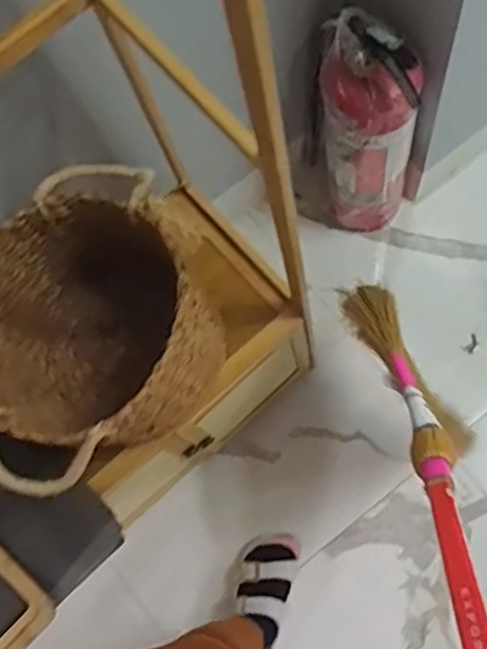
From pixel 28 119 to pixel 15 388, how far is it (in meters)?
0.320

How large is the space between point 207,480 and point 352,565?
30.2 centimetres

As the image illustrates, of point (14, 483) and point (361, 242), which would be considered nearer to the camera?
point (14, 483)

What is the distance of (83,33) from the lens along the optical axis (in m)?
0.810

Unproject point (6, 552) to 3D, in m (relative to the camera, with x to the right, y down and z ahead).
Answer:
(-0.300, 0.294, 0.891)

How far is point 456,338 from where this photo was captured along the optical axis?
1256mm

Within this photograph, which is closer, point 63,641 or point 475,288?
point 63,641

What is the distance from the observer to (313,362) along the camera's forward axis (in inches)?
48.65

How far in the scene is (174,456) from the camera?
109.1 cm

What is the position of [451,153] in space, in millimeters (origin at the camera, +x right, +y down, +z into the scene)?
(387, -316, 1245)

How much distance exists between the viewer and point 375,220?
4.189ft

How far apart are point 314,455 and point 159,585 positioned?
354 millimetres

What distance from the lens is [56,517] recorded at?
892 mm

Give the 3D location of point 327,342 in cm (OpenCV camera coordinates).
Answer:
(16.3, 3.7, 130.0)

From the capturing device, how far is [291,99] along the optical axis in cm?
112.3

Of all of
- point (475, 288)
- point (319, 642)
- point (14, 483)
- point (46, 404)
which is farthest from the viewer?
point (475, 288)

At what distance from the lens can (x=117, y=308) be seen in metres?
1.015

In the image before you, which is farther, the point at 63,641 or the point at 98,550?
the point at 63,641

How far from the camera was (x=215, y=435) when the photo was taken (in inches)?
43.83

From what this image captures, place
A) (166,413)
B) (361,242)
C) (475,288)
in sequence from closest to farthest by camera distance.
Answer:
(166,413)
(475,288)
(361,242)

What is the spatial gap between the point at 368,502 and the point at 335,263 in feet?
1.743

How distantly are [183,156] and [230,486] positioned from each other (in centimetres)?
58.9

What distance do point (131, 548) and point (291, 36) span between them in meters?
0.870
